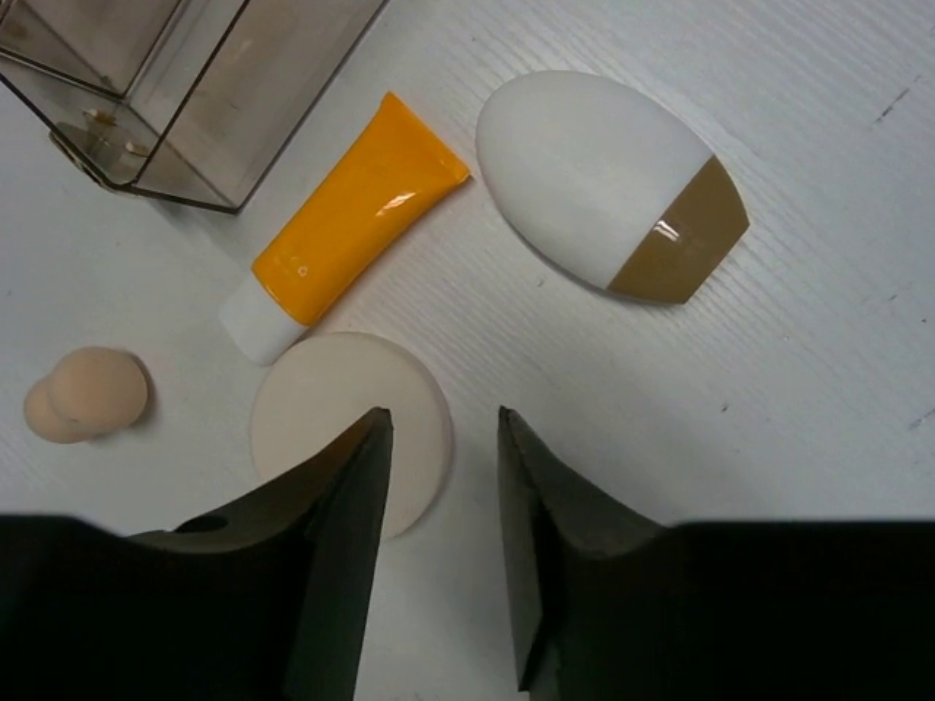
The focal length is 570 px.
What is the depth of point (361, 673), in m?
0.254
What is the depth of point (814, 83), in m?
0.191
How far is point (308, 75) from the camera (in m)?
0.235
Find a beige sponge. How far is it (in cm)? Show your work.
Location: (88, 392)
Edge pixels: (75, 349), (96, 437)
Apparent size = √((96 - 75)² + (437 - 349)²) = 90 px
True size ≈ 3.9 cm
Distance = focal length · true size / apparent size = 570 · 3.9 / 90 = 24.7 cm
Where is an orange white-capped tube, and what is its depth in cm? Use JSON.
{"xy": [351, 219], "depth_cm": 21.9}
